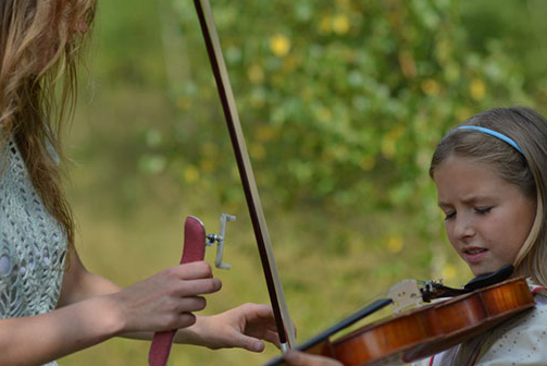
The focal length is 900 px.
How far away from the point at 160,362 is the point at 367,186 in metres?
3.10

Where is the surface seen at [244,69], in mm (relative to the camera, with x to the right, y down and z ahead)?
(-164, -637, 5026)

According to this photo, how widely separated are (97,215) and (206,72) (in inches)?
196

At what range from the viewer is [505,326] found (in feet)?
6.44

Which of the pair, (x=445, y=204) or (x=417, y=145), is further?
(x=417, y=145)

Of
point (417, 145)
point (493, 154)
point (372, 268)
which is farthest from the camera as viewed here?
point (372, 268)

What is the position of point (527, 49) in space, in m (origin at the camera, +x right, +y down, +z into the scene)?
(3.89, -2.04, 13.53)

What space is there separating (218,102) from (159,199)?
5394mm

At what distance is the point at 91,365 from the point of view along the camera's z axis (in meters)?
6.09

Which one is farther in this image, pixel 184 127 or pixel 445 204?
pixel 184 127

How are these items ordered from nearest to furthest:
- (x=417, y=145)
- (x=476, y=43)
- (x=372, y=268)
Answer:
(x=417, y=145) → (x=372, y=268) → (x=476, y=43)

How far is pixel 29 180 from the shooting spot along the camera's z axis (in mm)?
2151

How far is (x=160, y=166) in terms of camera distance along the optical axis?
4.96 meters

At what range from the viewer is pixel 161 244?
328 inches

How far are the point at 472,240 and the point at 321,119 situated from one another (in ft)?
8.22

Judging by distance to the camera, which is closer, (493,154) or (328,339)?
(328,339)

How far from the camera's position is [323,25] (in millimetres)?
4725

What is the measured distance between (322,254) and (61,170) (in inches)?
148

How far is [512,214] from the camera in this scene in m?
2.09

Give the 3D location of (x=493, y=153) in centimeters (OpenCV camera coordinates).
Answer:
(53, -7, 212)

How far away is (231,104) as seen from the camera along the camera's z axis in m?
1.95

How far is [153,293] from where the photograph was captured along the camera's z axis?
70.5 inches

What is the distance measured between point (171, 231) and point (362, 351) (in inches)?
292
